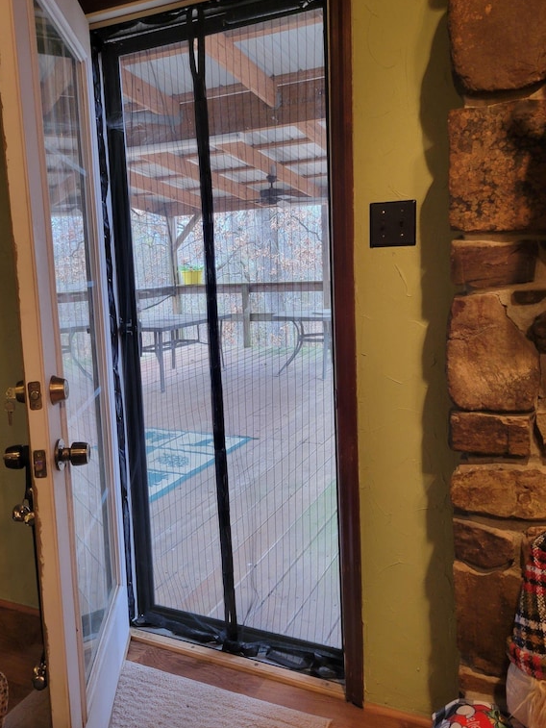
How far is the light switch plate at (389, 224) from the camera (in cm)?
129.8
